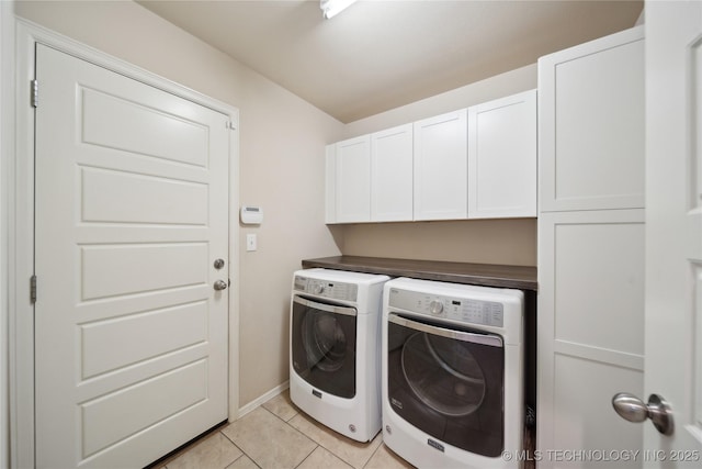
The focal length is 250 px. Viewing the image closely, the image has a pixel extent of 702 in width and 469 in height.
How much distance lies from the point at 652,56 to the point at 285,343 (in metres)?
2.28

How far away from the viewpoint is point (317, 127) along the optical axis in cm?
235

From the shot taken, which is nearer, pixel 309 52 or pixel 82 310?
pixel 82 310

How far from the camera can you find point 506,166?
60.8 inches

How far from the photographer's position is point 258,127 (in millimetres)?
1836

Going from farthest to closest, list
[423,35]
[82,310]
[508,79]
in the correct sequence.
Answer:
[508,79], [423,35], [82,310]

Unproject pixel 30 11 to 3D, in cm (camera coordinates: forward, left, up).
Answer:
(100, 129, 90)

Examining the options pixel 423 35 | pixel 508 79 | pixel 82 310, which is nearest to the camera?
pixel 82 310

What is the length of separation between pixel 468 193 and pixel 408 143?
2.00 feet

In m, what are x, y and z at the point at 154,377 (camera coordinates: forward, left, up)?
(1.32, 1.04, -0.76)

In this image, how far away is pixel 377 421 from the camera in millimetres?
1527

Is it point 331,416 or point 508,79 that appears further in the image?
point 508,79

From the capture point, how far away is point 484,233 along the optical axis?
195 cm

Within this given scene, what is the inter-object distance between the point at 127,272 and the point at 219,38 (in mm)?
1433

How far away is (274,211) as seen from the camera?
1954 mm

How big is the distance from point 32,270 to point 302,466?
5.00ft

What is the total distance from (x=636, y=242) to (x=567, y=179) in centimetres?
37

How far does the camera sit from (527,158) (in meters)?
1.48

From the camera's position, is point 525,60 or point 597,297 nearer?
point 597,297

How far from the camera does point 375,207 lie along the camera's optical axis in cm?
212

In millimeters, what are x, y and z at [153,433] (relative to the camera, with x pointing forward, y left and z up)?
(1311, 1038, -1041)

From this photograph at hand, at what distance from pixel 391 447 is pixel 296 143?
7.25 feet

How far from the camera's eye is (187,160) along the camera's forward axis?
144 centimetres
